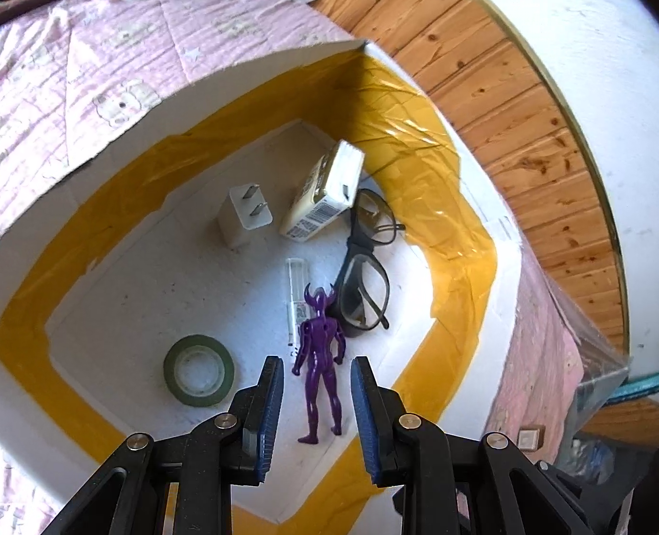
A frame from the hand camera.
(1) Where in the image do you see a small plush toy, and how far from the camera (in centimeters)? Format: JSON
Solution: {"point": null, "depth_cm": null}
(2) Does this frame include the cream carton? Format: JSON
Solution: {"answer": true}
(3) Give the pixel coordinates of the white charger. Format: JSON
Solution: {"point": [244, 213]}
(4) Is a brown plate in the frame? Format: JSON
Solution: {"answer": false}
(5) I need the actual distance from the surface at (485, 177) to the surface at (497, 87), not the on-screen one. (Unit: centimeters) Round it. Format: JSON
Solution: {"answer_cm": 33}
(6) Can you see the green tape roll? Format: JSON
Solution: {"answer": true}
